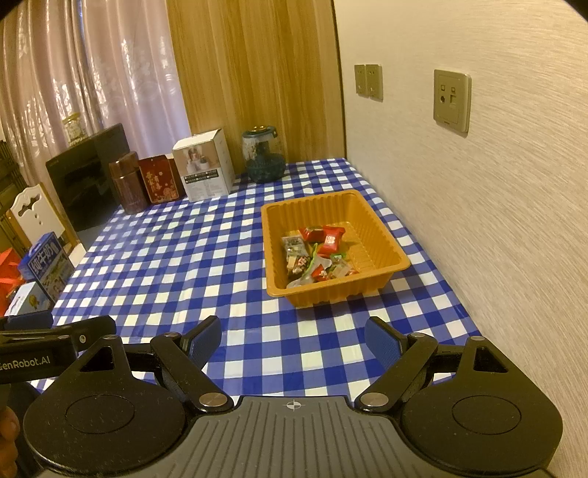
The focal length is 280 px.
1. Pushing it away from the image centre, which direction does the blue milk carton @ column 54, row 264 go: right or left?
Left.
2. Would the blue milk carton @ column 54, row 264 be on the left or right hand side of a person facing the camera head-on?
Right.
